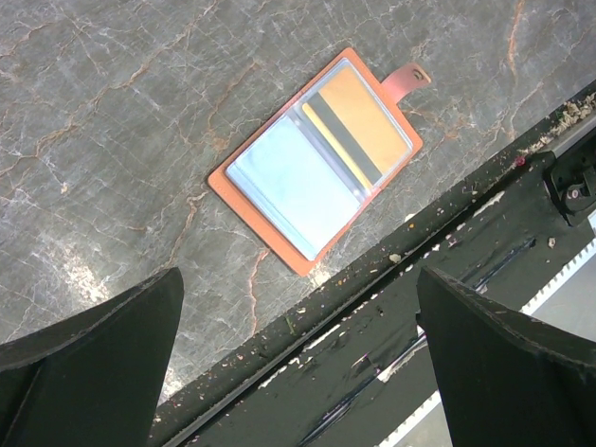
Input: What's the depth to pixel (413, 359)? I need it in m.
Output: 0.360 m
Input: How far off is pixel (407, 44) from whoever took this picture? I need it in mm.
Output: 349 mm
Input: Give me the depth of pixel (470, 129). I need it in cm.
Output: 37.6 cm
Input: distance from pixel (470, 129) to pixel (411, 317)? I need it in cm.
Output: 18.1 cm
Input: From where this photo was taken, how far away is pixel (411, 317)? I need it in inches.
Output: 14.2 in
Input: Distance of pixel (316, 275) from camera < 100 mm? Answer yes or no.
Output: no
